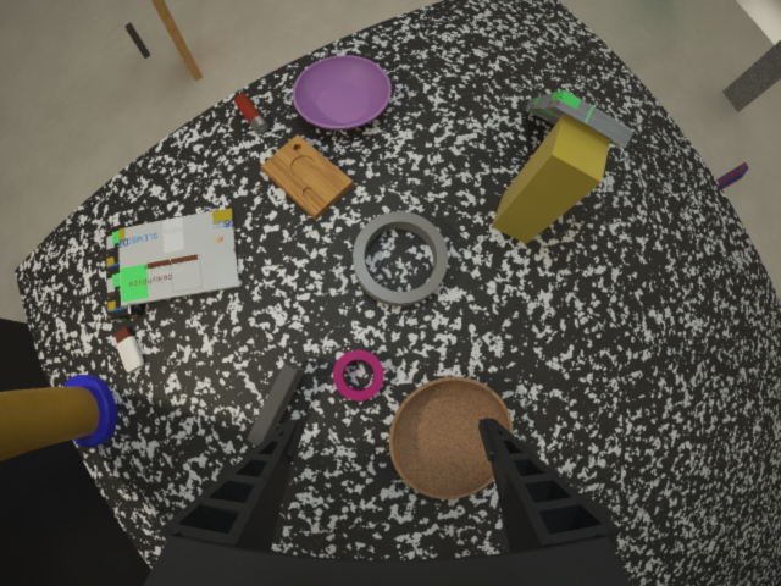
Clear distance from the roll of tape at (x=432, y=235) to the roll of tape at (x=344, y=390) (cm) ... 5cm
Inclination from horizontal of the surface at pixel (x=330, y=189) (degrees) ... 1 degree
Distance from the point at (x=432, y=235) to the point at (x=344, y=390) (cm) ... 18cm
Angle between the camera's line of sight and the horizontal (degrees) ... 79 degrees
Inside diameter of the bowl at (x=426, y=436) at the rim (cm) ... 12cm
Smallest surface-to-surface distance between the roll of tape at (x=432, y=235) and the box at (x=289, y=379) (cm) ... 10cm
